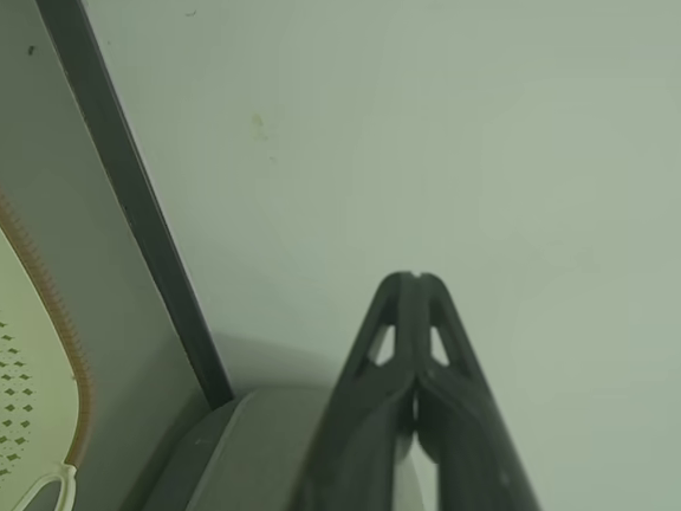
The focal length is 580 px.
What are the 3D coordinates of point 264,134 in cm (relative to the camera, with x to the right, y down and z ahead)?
(-7.5, -12.4, 60.3)

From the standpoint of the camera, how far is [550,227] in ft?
1.81

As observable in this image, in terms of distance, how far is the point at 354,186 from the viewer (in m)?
0.59

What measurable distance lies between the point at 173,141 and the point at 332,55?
0.642 feet

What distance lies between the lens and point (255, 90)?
1.923ft

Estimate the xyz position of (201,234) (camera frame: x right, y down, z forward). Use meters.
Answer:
(-0.153, -0.023, 0.669)

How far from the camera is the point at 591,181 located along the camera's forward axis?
52.3 centimetres

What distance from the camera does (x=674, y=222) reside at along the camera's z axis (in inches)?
20.41

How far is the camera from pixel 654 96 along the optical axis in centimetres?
47.7

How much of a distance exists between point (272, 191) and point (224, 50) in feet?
0.48

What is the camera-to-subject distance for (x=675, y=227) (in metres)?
0.52

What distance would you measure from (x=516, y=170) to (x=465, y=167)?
4.9 cm

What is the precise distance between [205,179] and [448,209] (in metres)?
0.26

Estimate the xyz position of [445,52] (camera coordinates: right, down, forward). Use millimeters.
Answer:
(95, -182, 511)

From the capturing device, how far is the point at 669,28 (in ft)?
1.49

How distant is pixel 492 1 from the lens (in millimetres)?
479
